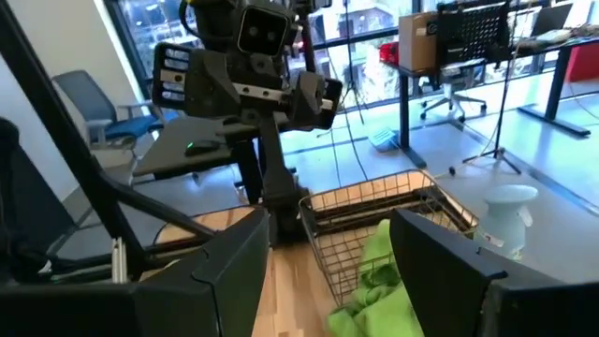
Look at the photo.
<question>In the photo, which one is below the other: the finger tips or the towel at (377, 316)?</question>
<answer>the towel at (377, 316)</answer>
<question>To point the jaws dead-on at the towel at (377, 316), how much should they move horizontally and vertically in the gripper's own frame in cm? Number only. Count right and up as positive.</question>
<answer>9.9, -31.9</answer>
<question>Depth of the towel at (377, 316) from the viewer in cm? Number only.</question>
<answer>46.2</answer>
